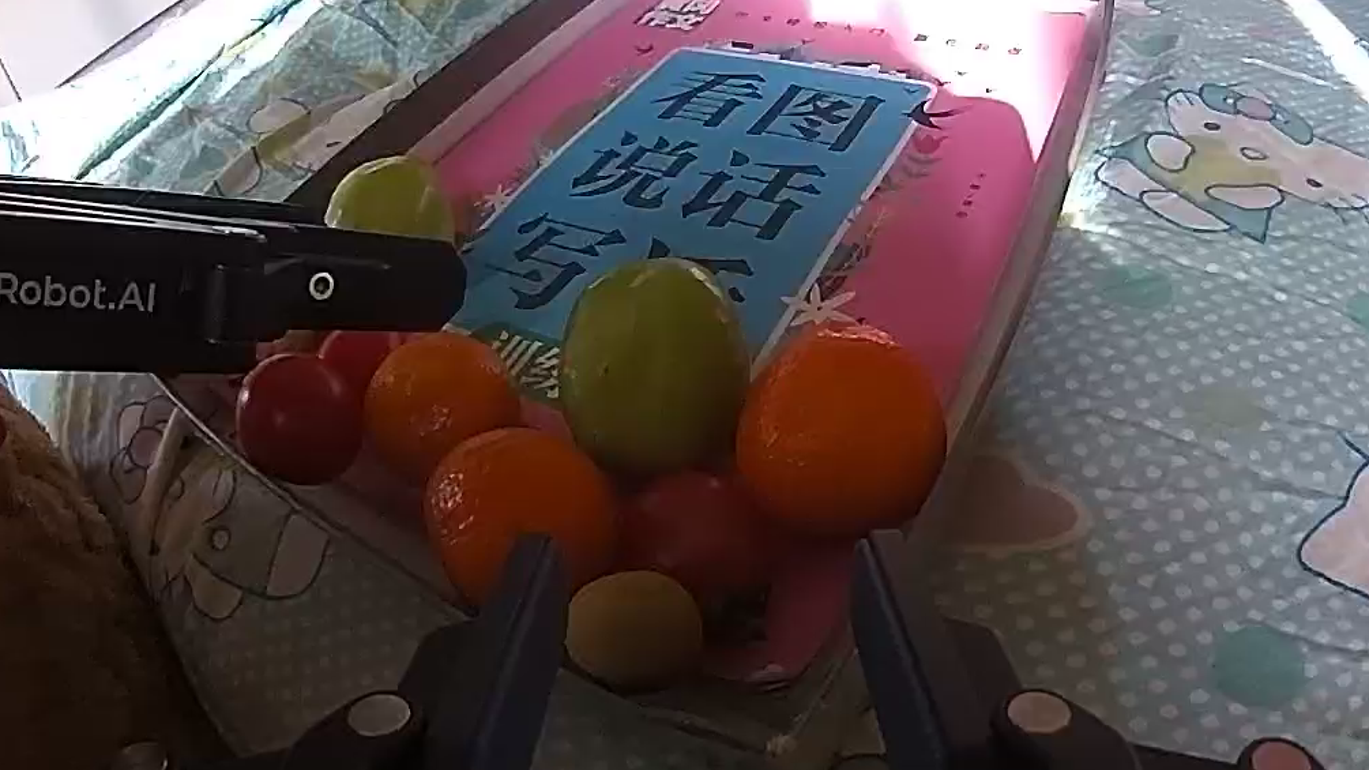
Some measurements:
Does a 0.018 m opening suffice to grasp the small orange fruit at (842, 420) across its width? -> no
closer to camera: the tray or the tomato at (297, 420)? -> tomato
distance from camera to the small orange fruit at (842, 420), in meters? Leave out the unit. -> 0.15
